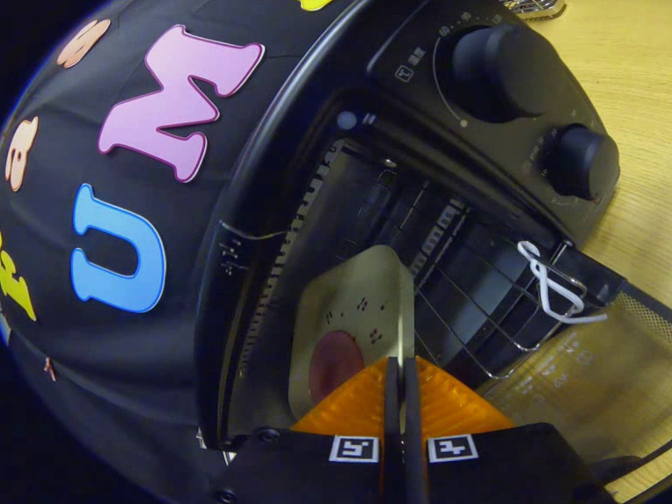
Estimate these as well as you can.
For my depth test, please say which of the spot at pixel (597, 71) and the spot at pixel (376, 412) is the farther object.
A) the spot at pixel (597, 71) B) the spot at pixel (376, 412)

A)

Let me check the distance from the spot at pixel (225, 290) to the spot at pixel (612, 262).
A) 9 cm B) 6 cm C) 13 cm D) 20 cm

D)

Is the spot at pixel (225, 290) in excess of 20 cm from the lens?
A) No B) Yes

A)

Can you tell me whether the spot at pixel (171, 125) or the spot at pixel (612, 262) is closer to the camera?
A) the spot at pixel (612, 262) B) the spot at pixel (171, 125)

A)

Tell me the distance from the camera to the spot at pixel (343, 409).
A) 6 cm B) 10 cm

B)

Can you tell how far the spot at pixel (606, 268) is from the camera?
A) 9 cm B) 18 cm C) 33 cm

A)

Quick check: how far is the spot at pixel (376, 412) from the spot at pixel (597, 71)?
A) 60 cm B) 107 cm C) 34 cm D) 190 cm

C)

